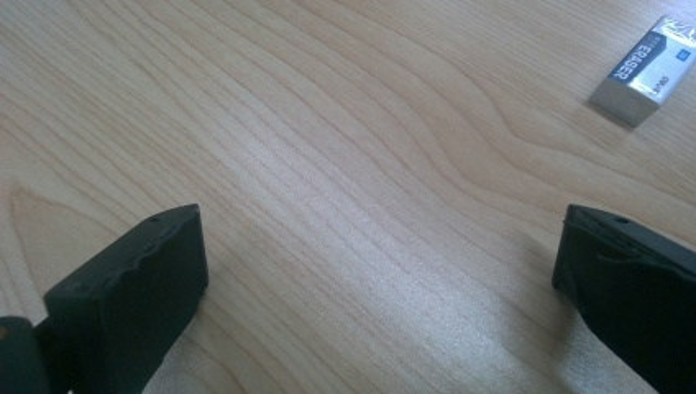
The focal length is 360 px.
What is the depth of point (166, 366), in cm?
8.7
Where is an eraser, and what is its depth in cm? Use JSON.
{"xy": [634, 91], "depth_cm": 11.2}
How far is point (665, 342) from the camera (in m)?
0.062
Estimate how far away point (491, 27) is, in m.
0.141
